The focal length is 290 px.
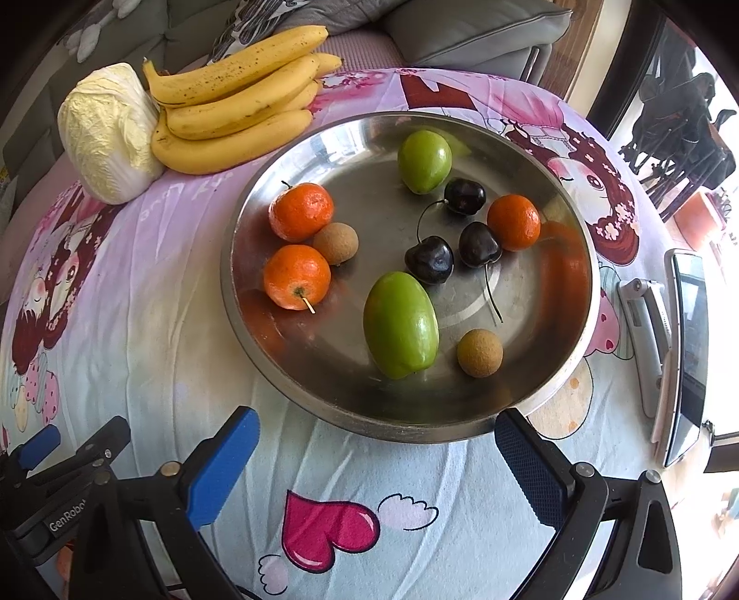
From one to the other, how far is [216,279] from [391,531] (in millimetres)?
191

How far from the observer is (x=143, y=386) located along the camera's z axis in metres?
0.148

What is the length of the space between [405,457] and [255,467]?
0.270ft

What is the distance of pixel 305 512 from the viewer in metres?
0.123

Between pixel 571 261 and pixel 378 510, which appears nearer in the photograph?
pixel 378 510

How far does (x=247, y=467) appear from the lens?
13.1cm

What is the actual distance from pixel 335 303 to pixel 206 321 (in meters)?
0.088

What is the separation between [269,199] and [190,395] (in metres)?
0.140

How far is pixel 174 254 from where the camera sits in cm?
18.3

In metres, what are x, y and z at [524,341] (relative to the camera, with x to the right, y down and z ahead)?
(0.089, 0.010, 0.152)

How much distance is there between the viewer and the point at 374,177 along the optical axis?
0.645 feet

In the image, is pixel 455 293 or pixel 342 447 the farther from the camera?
pixel 455 293

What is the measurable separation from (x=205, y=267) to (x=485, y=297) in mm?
194

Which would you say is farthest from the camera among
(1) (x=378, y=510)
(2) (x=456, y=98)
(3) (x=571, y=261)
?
(2) (x=456, y=98)

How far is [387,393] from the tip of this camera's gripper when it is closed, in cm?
1.7

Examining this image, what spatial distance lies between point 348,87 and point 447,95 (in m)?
0.123

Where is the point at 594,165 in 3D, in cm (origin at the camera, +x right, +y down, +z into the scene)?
(24.0, -17.4, 20.2)

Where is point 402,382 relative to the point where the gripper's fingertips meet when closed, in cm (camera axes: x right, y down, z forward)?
(1.4, -0.6, 2.0)

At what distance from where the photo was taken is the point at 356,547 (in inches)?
4.54

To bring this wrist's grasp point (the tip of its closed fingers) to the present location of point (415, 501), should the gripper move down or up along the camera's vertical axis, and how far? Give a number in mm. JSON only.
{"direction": "down", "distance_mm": 54}

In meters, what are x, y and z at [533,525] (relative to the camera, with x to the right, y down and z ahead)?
(0.091, 0.116, 0.113)

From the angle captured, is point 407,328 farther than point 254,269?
No

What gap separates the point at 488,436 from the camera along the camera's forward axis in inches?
5.34

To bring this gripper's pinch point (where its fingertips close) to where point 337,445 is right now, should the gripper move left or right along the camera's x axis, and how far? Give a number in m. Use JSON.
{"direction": "left", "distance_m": 0.021}

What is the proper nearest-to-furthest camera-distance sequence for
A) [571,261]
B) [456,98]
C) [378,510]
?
[378,510], [571,261], [456,98]

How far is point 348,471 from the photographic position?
0.431 feet

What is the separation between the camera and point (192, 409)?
14.3 centimetres
